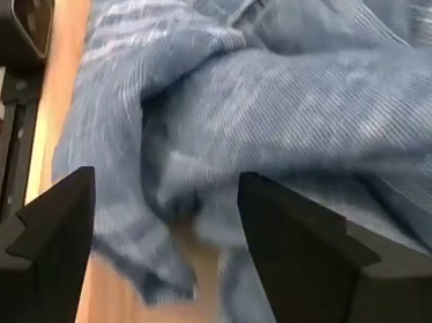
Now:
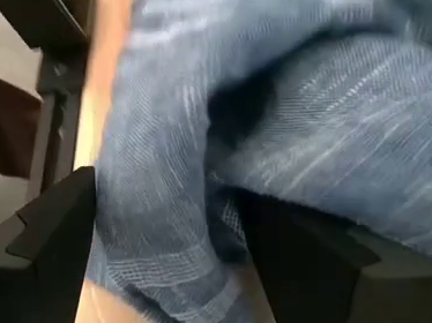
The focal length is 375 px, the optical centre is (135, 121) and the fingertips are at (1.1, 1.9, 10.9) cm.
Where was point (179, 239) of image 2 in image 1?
[120, 193]
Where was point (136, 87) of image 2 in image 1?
[89, 90]
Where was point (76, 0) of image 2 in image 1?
[37, 31]
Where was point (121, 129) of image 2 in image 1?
[79, 120]
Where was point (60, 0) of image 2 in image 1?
[24, 31]
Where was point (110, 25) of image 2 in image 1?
[63, 51]
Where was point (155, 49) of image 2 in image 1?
[101, 64]
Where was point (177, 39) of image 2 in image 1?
[117, 57]
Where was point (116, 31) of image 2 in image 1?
[67, 56]
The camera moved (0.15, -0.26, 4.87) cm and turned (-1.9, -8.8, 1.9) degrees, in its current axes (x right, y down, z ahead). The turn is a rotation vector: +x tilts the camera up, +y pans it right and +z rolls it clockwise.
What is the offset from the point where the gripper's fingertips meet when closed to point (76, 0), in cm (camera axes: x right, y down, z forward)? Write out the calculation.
In image 1: (37, 31)
Lens distortion: small
With the camera's turn undone = (37, 31) rotated by (1.9, 8.8, -1.9) degrees = (93, 23)
Parallax in y = 23 - 0 = 23 px
Pixels from centre = 23 - 121 = -98 px
Depth = (focal length * move down - pixels from centre * move ahead) / parallax = (375 * (-0.26) - (-98) * 4.87) / 23 = (-97.5 - (-477.26)) / 23 = 379.76 / 23 = 16.5 cm
Right of the camera = (x - centre x) * depth / focal length = (76 - 135) * 16.5 / 375 = -2.6 cm
Down from the camera = (y - centre y) * depth / focal length = (0 - 121) * 16.5 / 375 = -5.3 cm
From the fingertips = (right, down, depth) - fingertips = (-2.6, -5.3, 16.5) - (1.1, 1.9, 10.9) = (-3.7, -7.2, 5.6) cm
Between the fingers? no
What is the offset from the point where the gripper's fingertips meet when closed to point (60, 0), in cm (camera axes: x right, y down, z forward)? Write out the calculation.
In image 1: (24, 31)
Lens distortion: small
With the camera's turn undone = (24, 31) rotated by (1.9, 8.8, -1.9) degrees = (81, 24)
Parallax in y = 24 - 0 = 24 px
Pixels from centre = 24 - 121 = -97 px
Depth = (focal length * move down - pixels from centre * move ahead) / parallax = (375 * (-0.26) - (-97) * 4.87) / 24 = (-97.5 - (-472.39)) / 24 = 374.89 / 24 = 15.6 cm
Right of the camera = (x - centre x) * depth / focal length = (60 - 135) * 15.6 / 375 = -3.1 cm
Down from the camera = (y - centre y) * depth / focal length = (0 - 121) * 15.6 / 375 = -5.0 cm
From the fingertips = (right, down, depth) - fingertips = (-3.1, -5.0, 15.6) - (1.1, 1.9, 10.9) = (-4.2, -6.9, 4.7) cm
Between the fingers? no
